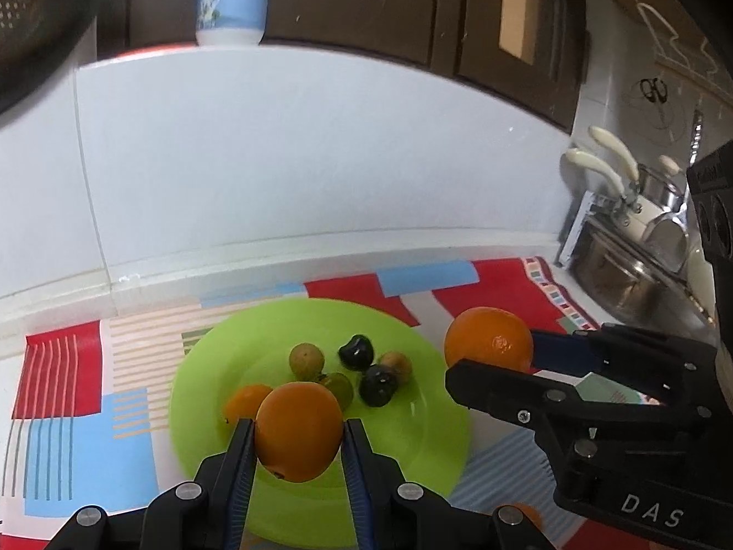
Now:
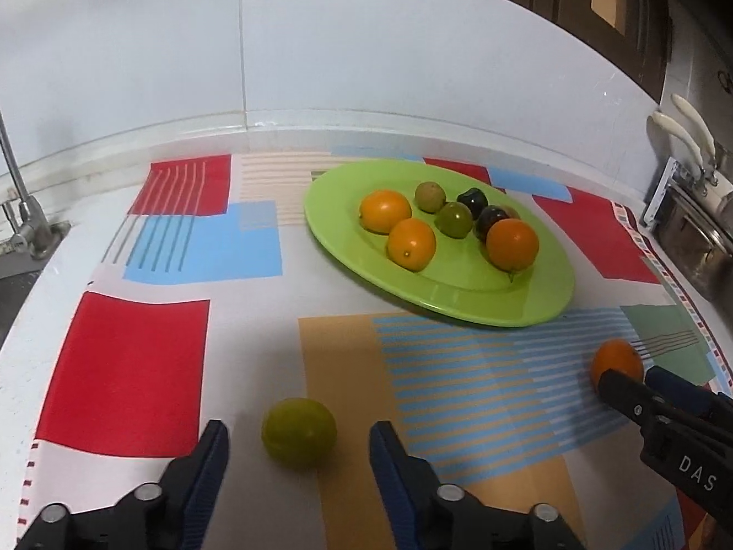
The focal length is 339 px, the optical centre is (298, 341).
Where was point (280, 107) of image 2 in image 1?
[142, 258]
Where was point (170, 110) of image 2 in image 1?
[32, 275]
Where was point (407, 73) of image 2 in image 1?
[278, 189]
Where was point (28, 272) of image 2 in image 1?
out of view
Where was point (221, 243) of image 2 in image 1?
[100, 459]
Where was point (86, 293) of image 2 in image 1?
[0, 536]
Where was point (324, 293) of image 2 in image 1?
hidden
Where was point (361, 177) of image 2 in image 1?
[231, 344]
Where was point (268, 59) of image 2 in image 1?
[119, 205]
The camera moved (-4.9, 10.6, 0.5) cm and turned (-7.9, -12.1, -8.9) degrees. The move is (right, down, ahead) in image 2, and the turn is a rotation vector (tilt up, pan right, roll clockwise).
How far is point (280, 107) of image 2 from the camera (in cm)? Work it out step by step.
In image 1: (142, 258)
Lens distortion: too large to triangulate
Depth ≈ 28.8 cm
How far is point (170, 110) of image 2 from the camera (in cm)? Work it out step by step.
In image 1: (32, 275)
Lens distortion: too large to triangulate
Depth ≈ 27.3 cm
